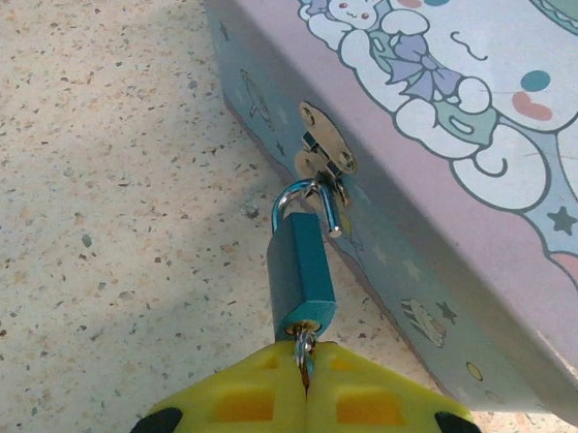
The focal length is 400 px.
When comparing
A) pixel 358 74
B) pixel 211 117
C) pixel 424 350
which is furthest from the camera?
pixel 211 117

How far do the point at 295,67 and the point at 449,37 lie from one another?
0.04 m

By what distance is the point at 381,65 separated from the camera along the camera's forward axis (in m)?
0.10

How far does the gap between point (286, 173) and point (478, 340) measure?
0.294 ft

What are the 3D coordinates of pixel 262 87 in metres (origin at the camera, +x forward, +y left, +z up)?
(0.130, 0.009, 0.042)

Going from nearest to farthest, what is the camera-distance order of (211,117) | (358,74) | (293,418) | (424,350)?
(293,418) → (358,74) → (424,350) → (211,117)

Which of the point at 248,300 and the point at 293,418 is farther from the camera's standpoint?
the point at 248,300

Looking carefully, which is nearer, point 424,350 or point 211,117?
point 424,350

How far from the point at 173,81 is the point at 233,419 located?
16.2cm

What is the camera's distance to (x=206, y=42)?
0.664 ft

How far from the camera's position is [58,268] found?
153 mm

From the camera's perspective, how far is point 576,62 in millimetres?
96

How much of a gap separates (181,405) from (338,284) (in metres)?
0.09

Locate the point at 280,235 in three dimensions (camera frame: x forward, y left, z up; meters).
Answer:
(0.097, 0.002, -0.004)

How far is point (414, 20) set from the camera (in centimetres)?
10.3

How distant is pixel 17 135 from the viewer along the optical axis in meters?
0.18

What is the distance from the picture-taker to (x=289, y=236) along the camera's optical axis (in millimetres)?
93

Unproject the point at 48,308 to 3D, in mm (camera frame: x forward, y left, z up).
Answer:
(147, 87, -33)

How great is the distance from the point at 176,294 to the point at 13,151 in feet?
0.33

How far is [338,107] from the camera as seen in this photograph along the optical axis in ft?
0.30

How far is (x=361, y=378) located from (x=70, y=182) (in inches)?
5.84

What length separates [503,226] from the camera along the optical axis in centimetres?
7.8

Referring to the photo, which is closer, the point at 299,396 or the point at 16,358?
the point at 299,396
